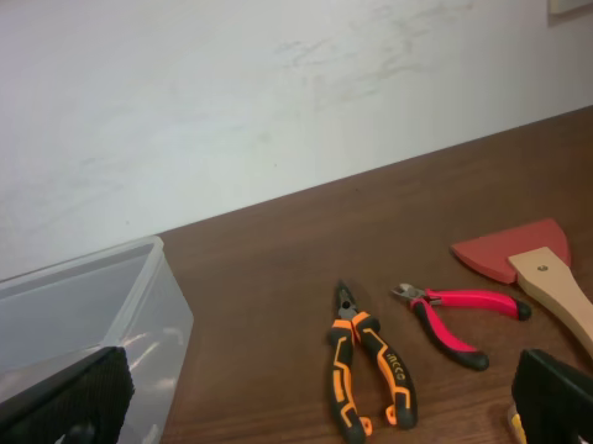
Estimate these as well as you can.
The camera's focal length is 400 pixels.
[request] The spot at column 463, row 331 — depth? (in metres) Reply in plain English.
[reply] The camera sees the spot at column 463, row 331 at a depth of 0.300 m.
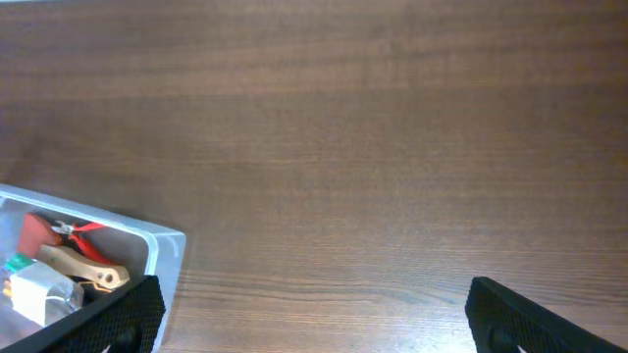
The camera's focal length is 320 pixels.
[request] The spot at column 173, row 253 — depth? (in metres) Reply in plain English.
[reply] The camera sees the spot at column 173, row 253 at a depth of 0.398 m.
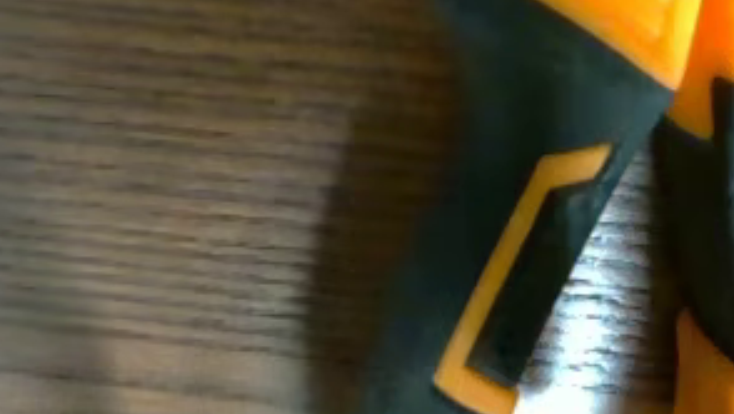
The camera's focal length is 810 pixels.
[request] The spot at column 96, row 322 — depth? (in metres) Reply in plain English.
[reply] The camera sees the spot at column 96, row 322 at a depth of 0.100 m.
